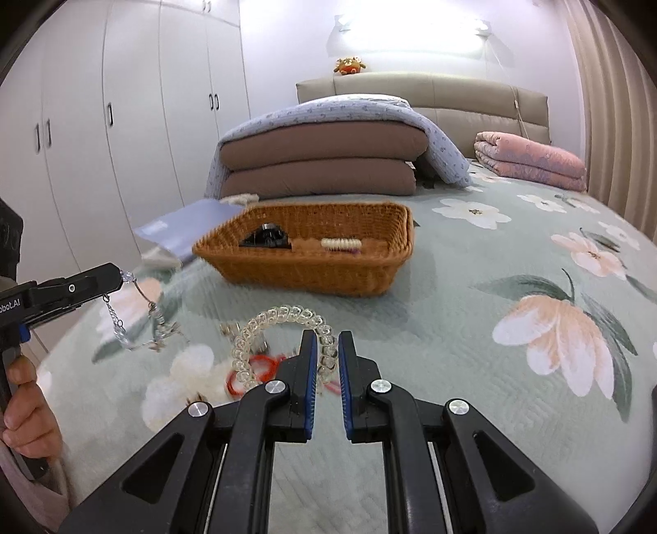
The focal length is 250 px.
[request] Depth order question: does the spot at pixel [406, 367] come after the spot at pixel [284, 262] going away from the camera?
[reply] nope
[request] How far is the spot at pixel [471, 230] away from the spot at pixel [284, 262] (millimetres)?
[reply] approx. 367 millimetres
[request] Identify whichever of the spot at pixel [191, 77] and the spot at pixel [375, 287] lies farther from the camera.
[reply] the spot at pixel [191, 77]
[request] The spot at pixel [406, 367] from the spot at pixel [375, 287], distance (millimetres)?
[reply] approx. 101 millimetres
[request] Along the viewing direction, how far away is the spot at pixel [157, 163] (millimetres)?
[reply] approx. 1055 millimetres
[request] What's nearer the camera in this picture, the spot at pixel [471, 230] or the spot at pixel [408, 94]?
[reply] the spot at pixel [471, 230]
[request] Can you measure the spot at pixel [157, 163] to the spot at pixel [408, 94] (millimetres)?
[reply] approx. 1599 millimetres
